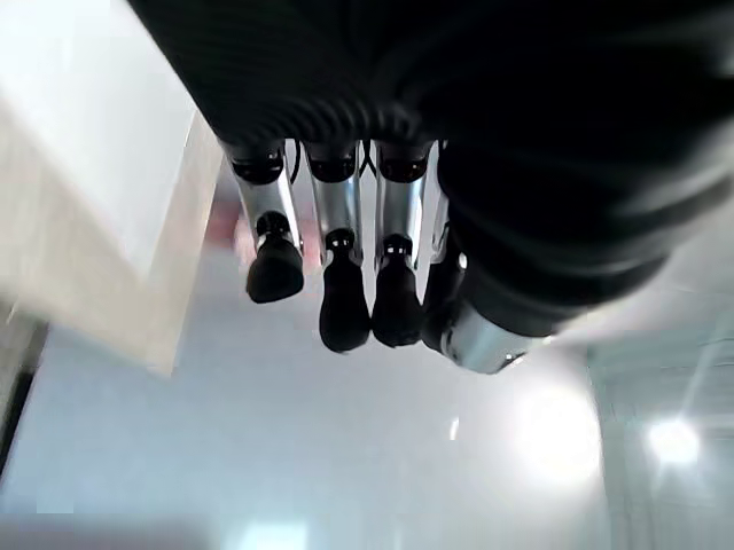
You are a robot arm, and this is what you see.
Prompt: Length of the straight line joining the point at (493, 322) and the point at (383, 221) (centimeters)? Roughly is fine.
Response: That's roughly 6 cm.

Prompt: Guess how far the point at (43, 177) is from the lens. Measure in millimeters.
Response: About 281 mm from the camera.

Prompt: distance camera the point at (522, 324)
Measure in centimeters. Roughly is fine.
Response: The depth is 8 cm.

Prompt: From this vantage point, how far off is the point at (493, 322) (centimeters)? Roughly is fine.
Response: Somewhere near 9 cm.

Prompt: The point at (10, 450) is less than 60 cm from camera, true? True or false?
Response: False.

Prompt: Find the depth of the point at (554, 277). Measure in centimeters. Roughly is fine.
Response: Roughly 7 cm.

